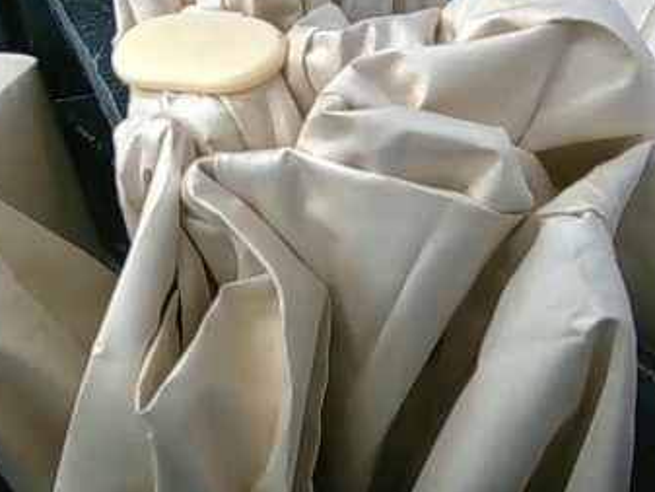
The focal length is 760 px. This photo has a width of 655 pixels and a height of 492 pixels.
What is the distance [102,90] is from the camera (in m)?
0.127

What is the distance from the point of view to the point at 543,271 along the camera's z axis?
0.083 m

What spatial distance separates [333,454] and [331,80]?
0.152 feet

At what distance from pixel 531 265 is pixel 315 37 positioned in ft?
0.127

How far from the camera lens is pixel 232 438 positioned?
0.282 ft

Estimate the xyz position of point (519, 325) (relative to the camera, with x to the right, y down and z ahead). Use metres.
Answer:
(0.021, 0.009, 0.083)

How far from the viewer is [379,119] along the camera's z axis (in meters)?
0.084

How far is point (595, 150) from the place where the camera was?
0.096 metres

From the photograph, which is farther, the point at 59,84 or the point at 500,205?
the point at 59,84

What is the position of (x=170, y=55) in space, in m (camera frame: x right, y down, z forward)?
(-0.020, -0.024, 0.097)

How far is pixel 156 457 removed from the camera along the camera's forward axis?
0.083 m

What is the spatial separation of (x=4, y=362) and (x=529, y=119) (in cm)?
7.1

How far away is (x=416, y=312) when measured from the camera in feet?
0.285

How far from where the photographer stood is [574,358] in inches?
3.15

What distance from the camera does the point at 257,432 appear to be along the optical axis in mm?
87

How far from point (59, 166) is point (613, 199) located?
0.322ft

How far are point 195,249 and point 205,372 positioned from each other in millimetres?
14

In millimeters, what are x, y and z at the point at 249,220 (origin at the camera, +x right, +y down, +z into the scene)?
(-9, -3, 86)

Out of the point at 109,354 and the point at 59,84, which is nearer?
the point at 109,354
